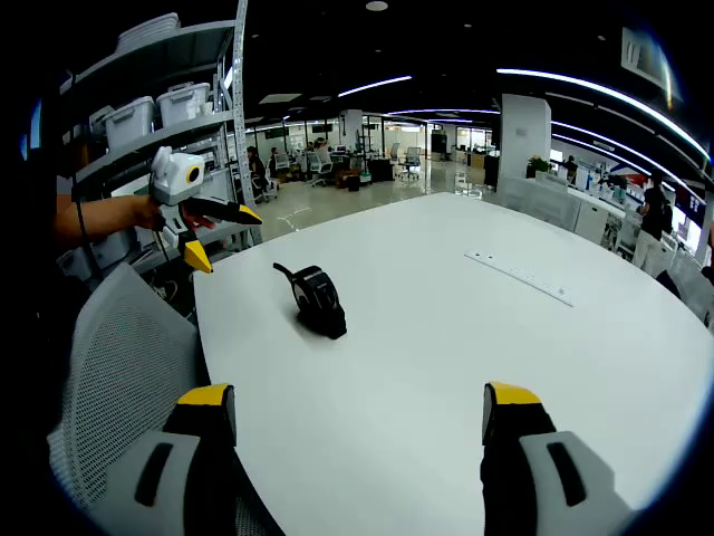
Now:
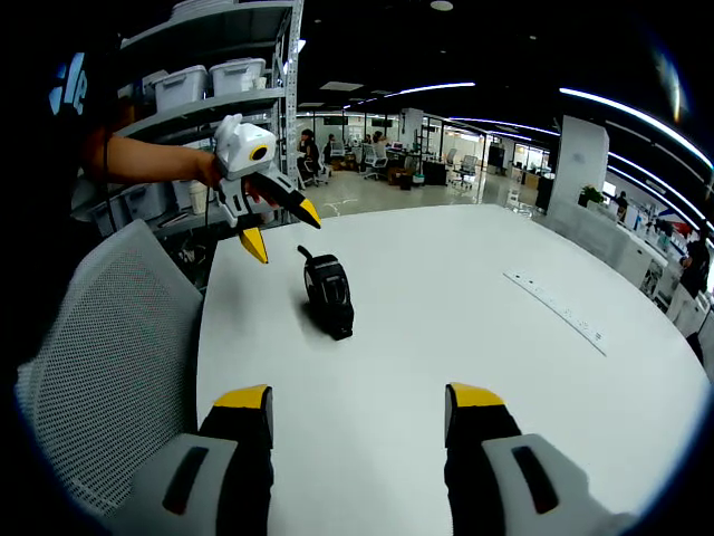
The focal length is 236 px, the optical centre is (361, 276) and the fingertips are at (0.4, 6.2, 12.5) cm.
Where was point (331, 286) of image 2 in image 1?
[323, 293]
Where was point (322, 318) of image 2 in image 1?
[316, 323]
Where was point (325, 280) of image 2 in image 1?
[316, 289]
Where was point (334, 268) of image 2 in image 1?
[321, 277]
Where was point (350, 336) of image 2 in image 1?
[345, 334]
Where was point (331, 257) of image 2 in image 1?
[316, 268]
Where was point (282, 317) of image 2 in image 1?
[278, 329]
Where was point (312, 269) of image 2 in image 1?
[302, 281]
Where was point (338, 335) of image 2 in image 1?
[335, 335]
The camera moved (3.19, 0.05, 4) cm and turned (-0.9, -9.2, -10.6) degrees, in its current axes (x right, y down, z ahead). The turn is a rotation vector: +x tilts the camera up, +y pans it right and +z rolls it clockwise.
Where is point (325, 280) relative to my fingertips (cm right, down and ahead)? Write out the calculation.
Match in image 1: (316, 289)
Lens distortion: small
Without the rotation = (316, 289) rotated by (0.9, 9.2, 10.6) degrees = (353, 280)
Disparity in x = 353 − 325 = 28 px
Pixels from centre = 353 − 361 = -8 px
Depth = (focal length × move right − pixels from centre × move ahead) / disparity = (236 × 3.19 − (-8) × 4) / 28 = (752.84 − (-32)) / 28 = 784.84 / 28 = 28.0 cm
Right of the camera = (x − centre x) × depth / focal length = (325 − 361) × 28.0 / 236 = -4.3 cm
Down from the camera = (y − centre y) × depth / focal length = (280 − 276) × 28.0 / 236 = 0.5 cm
From the fingertips = (right, down, depth) − fingertips = (-4.3, 0.5, 28.0) − (0.4, 6.2, 12.5) = (-4.7, -5.7, 15.5) cm
Between the fingers? no
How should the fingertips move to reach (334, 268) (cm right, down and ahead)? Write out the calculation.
Match in image 1: (321, 277)
Lens distortion: small
Without the rotation = (321, 277) rotated by (0.9, 9.2, 10.6) degrees = (360, 270)
Disparity in x = 360 − 334 = 26 px
Pixels from centre = 360 − 361 = -1 px
Depth = (focal length × move right − pixels from centre × move ahead) / disparity = (236 × 3.19 − (-1) × 4) / 26 = (752.84 − (-4)) / 26 = 756.84 / 26 = 29.1 cm
Right of the camera = (x − centre x) × depth / focal length = (334 − 361) × 29.1 / 236 = -3.3 cm
Down from the camera = (y − centre y) × depth / focal length = (268 − 276) × 29.1 / 236 = -1.0 cm
From the fingertips = (right, down, depth) − fingertips = (-3.3, -1.0, 29.1) − (0.4, 6.2, 12.5) = (-3.7, -7.2, 16.6) cm
Between the fingers? no
